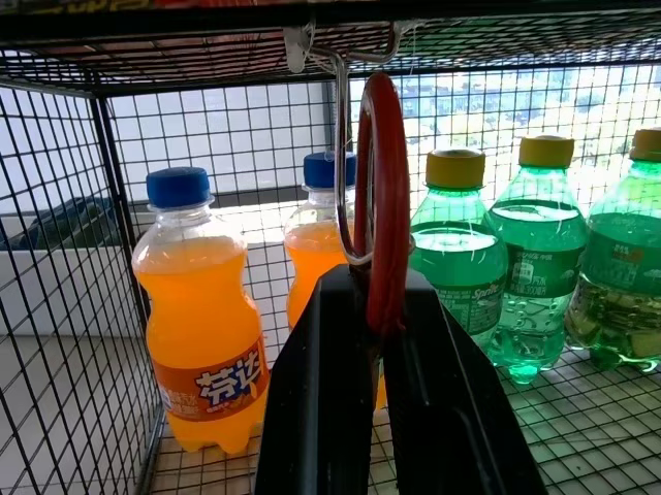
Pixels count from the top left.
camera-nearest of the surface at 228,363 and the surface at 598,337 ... The surface at 228,363
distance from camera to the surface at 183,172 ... 19.8 centimetres
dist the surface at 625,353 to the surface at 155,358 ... 30.6 centimetres
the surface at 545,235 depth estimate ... 24.6 centimetres
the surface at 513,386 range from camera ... 28.6 centimetres
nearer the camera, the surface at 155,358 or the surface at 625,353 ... The surface at 155,358
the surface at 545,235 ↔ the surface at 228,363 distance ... 19.8 centimetres
